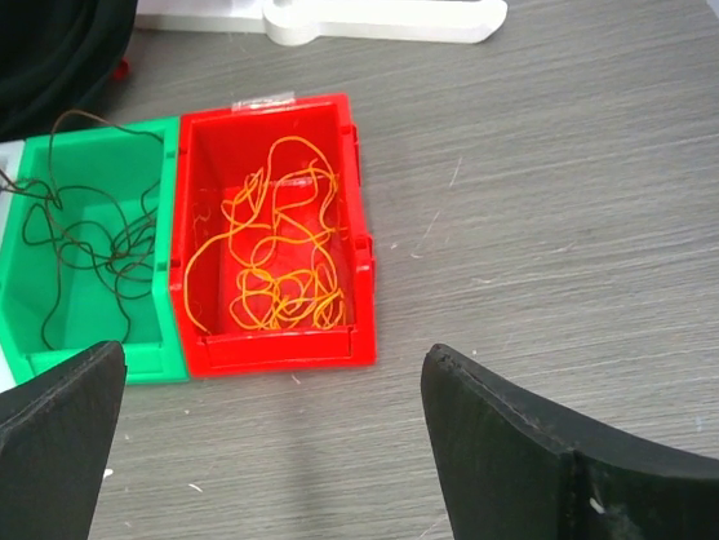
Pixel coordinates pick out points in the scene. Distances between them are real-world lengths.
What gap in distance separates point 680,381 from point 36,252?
1.413 ft

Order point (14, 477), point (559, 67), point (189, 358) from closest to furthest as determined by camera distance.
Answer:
point (14, 477)
point (189, 358)
point (559, 67)

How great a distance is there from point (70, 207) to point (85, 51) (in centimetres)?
12.6

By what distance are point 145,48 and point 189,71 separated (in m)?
0.06

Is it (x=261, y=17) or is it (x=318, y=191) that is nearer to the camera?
(x=318, y=191)

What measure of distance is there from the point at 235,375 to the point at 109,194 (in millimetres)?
190

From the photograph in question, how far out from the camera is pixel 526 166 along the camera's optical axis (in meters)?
0.45

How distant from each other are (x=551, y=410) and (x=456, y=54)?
46.1 cm

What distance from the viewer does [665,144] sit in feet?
1.48

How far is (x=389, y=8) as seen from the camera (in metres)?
0.52

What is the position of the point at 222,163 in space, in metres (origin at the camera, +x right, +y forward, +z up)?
(-0.105, 0.418, 0.081)

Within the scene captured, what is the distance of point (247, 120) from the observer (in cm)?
38.8

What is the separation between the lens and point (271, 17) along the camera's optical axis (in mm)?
513

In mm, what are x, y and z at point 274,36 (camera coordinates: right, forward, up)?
(-81, 525, 219)

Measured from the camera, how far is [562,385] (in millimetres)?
369

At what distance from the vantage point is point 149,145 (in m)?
0.40

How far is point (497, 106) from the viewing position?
1.568 feet

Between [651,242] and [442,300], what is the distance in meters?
0.15

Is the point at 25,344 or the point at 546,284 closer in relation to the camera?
the point at 25,344

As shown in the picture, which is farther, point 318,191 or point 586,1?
point 586,1

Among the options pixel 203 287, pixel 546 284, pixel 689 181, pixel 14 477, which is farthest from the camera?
pixel 689 181

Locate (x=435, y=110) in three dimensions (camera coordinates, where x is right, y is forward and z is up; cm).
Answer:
(6.1, 48.0, 13.2)

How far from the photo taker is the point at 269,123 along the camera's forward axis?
39.4 centimetres
